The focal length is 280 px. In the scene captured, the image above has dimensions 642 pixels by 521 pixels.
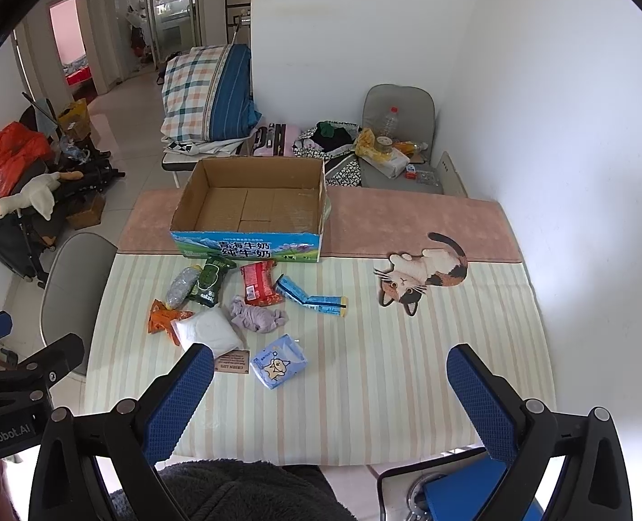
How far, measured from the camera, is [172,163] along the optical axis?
1238mm

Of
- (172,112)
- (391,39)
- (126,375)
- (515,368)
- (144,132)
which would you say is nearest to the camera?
(126,375)

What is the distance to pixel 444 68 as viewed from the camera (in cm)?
102.0

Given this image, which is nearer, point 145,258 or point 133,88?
point 145,258

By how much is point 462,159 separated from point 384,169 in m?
0.372

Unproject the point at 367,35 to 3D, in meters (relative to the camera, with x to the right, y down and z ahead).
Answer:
(0.195, -1.010, 0.936)

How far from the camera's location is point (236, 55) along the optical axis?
1.115 meters

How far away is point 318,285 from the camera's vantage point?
62.1 cm

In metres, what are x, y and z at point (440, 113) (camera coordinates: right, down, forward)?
(0.625, -0.784, 1.237)

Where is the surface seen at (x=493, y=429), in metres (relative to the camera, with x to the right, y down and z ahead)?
(0.056, 0.055, 0.065)

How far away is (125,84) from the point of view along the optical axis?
2872mm

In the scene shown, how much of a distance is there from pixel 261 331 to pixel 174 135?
1192mm

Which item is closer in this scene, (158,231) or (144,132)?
(158,231)

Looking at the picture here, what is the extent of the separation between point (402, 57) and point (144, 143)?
2213 mm

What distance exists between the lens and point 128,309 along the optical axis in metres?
0.546

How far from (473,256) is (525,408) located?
73.4cm

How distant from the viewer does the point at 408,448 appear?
17.42 inches

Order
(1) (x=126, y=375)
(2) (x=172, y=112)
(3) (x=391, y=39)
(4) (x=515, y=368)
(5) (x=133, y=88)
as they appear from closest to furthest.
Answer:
(1) (x=126, y=375) < (4) (x=515, y=368) < (3) (x=391, y=39) < (2) (x=172, y=112) < (5) (x=133, y=88)

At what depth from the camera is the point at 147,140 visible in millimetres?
2031

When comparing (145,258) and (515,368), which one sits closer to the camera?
(515,368)

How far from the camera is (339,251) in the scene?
67.1 cm

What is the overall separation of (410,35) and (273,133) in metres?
0.832

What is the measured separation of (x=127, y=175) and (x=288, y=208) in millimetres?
1899
